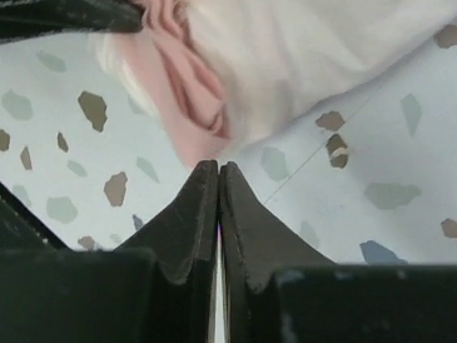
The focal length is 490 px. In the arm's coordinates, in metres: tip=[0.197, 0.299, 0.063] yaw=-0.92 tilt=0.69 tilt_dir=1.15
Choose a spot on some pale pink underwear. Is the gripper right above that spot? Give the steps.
Pale pink underwear: at (185, 90)
Going straight down, the gripper lands at: (255, 133)
Gap right in the picture ≈ -0.024 m
Gap up in the picture ≈ 0.016 m
Picture right, in the arm's axes = (cos(yaw), sin(yaw)) = (cos(-0.92), sin(-0.92)) = (0.606, -0.796)
Picture up, in the arm's axes = (-sin(yaw), cos(yaw)) = (0.796, 0.606)
Move = gap right * picture right + gap up * picture up = -0.024 * (0.606, -0.796) + 0.016 * (0.796, 0.606) = (-0.002, 0.029) m
Target = tip + move = (0.197, 0.299) + (-0.002, 0.029) = (0.195, 0.328) m
Length of the move = sqrt((-0.002)^2 + 0.029^2) = 0.029 m
Lined up (within 0.02 m)? 0.029 >= 0.02, so no
